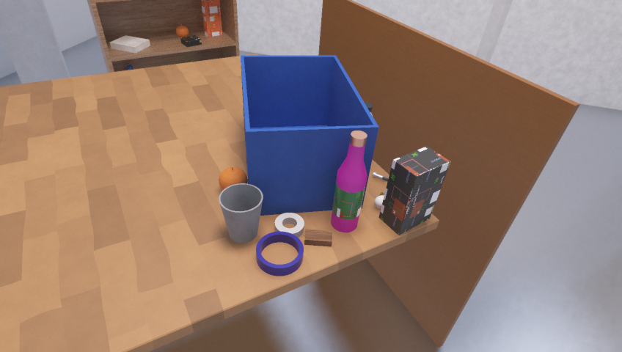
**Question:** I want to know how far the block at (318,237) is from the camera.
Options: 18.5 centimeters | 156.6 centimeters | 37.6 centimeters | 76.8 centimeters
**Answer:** 76.8 centimeters

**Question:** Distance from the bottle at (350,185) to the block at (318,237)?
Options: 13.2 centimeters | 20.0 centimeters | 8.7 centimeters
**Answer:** 13.2 centimeters

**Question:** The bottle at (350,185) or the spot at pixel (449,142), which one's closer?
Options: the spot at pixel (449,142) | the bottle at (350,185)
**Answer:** the bottle at (350,185)

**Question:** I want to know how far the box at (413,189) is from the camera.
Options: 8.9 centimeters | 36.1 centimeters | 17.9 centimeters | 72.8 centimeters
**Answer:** 72.8 centimeters

